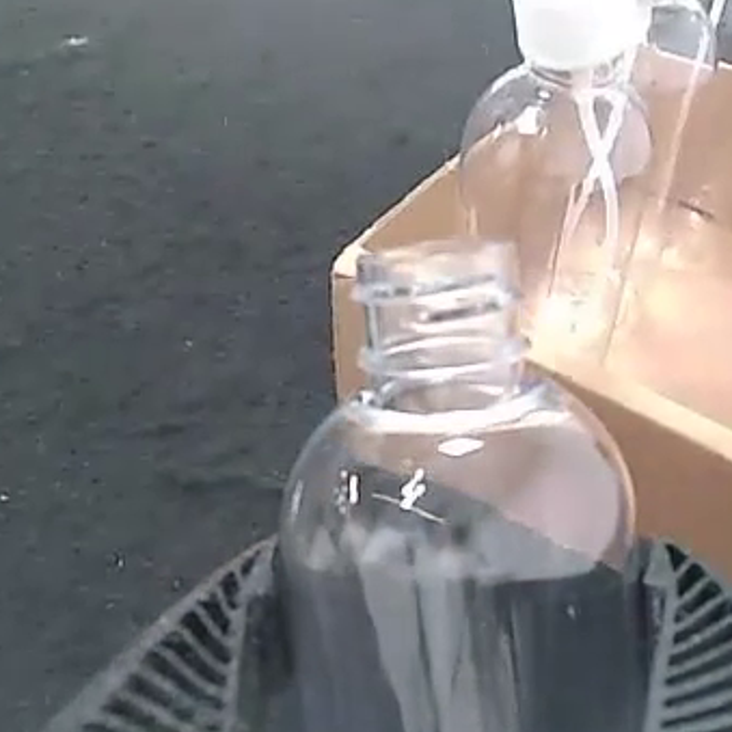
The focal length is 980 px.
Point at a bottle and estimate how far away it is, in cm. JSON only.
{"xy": [458, 584], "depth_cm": 10.4}
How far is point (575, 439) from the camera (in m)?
0.109
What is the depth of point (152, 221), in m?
0.306
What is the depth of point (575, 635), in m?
0.108
